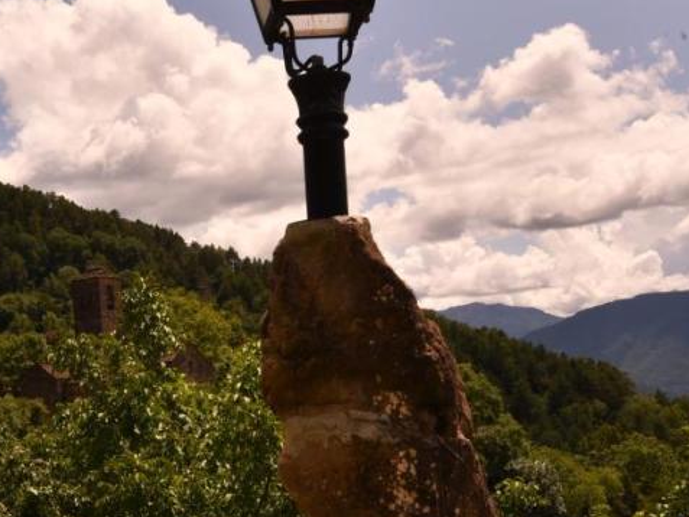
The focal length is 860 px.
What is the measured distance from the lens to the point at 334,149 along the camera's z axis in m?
2.64

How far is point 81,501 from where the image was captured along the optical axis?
1104 centimetres

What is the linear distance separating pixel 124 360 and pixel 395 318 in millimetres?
7957

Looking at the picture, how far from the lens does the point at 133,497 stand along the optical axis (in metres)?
9.48

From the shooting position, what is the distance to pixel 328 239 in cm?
275

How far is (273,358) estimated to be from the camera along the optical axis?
9.04 feet

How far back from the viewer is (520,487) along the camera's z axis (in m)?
14.5

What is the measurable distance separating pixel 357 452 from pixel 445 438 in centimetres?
31

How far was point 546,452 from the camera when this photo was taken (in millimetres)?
77697

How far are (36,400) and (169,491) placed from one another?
135 ft

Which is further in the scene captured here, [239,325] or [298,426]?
[239,325]

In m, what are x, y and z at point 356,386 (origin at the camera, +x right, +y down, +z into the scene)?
(0.02, 0.39, 2.66)

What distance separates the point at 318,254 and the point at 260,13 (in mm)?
743

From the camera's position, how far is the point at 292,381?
2716mm

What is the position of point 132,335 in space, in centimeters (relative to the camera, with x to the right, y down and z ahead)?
(-258, 95, 1028)

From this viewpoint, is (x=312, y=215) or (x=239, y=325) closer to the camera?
(x=312, y=215)

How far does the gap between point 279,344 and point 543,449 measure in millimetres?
80221

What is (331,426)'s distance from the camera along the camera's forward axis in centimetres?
262

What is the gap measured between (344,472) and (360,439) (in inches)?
4.2

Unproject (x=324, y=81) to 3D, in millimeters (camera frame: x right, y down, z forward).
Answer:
(-75, -492, 2537)
